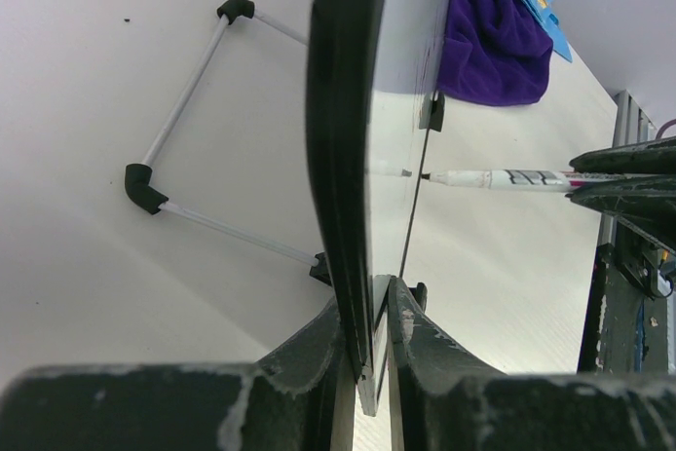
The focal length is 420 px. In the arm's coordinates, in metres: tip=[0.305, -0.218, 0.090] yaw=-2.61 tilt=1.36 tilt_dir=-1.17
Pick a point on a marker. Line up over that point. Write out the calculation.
Marker: at (526, 180)
Going straight down, the gripper lands at: (282, 334)
Error right in the picture ≈ 0.074 m
Error up in the picture ≈ 0.059 m
Picture right, in the arm's axes = (cos(yaw), sin(yaw)) = (cos(-2.61), sin(-2.61)) = (-0.862, -0.507)
Picture up, in the arm's axes = (-sin(yaw), cos(yaw)) = (0.507, -0.862)
Move = error right × picture right + error up × picture up = 0.074 × (-0.862, -0.507) + 0.059 × (0.507, -0.862) = (-0.034, -0.088) m
New position = tip + move = (0.305, -0.218) + (-0.034, -0.088) = (0.271, -0.306) m
Length of the move = √((-0.034)² + (-0.088)²) = 0.094 m
Lined up before the move (within 0.02 m)? 0.094 ≥ 0.02, so no
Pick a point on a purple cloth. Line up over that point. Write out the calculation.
Purple cloth: at (495, 65)
Going straight down, the gripper lands at: (282, 334)
Error right in the picture ≈ 0.192 m
Error up in the picture ≈ 0.287 m
Picture right, in the arm's axes = (cos(yaw), sin(yaw)) = (cos(-2.61), sin(-2.61)) = (-0.862, -0.507)
Picture up, in the arm's axes = (-sin(yaw), cos(yaw)) = (0.507, -0.862)
Move = error right × picture right + error up × picture up = 0.192 × (-0.862, -0.507) + 0.287 × (0.507, -0.862) = (-0.020, -0.345) m
New position = tip + move = (0.305, -0.218) + (-0.020, -0.345) = (0.285, -0.563) m
Length of the move = √((-0.020)² + (-0.345)²) = 0.346 m
Lined up before the move (within 0.02 m)? 0.346 ≥ 0.02, so no
